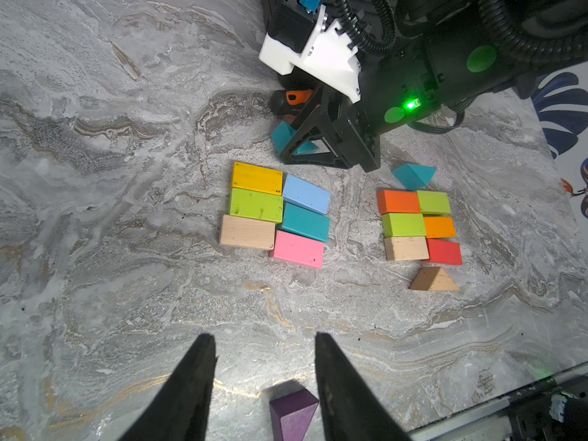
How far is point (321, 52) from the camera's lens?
0.631 feet

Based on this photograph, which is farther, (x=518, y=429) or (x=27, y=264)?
(x=518, y=429)

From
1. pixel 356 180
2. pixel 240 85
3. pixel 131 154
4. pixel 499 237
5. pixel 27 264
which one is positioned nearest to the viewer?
pixel 27 264

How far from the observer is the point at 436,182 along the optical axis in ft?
1.386

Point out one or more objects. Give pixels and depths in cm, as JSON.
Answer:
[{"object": "purple triangle", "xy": [292, 418], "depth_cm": 23.5}, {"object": "finished candy", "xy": [418, 229], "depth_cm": 36.4}, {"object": "six-block rectangle", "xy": [273, 213], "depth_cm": 28.0}]

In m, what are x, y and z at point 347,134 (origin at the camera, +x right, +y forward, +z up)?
(0.046, 0.224, 0.072)

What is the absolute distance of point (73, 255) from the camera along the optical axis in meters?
0.204

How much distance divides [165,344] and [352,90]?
0.271m

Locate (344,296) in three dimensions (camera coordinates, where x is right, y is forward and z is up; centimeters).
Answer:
(5.8, 31.2, -8.5)

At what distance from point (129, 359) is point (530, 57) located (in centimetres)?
36.1

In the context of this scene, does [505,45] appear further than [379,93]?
No

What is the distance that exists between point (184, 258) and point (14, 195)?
15.8 centimetres

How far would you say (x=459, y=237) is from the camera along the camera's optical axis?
416 mm

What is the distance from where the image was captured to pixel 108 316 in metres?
0.208

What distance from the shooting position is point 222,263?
25.9 centimetres

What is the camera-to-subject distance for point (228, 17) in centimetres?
32.3

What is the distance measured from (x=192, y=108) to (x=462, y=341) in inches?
18.02

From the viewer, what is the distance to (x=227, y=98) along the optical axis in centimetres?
29.9
